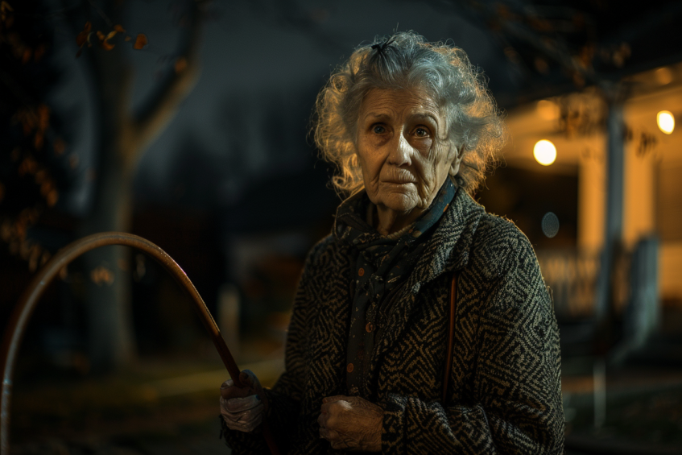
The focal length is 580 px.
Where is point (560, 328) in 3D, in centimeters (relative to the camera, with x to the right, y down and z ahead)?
(396, 181, 1039)

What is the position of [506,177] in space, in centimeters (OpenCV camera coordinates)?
(414, -125, 1439)

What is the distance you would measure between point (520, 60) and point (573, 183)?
1100cm

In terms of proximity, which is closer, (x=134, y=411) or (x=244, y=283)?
(x=134, y=411)

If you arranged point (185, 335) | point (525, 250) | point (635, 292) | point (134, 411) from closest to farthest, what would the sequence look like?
point (525, 250), point (134, 411), point (635, 292), point (185, 335)

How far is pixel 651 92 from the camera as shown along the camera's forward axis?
9406mm

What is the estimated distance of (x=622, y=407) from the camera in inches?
238

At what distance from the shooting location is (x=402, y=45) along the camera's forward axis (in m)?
1.98

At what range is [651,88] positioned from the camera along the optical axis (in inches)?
367

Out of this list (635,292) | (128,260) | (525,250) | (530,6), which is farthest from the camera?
(128,260)

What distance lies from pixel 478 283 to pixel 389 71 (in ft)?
2.52

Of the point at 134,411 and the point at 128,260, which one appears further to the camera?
the point at 128,260

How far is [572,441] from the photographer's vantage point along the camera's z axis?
15.2 feet

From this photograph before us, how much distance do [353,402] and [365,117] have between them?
3.12 feet

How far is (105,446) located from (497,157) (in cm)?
491

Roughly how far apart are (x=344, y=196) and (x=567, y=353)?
7693 millimetres

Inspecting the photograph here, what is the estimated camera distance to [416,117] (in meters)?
1.92

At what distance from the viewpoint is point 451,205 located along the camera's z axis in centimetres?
197

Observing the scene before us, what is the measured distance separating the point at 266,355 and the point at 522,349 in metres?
12.3

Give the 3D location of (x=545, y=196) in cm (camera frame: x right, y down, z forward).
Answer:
(556, -83, 1566)

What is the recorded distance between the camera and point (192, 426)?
6.45m

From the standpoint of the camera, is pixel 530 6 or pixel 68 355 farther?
pixel 68 355

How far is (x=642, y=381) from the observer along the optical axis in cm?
717
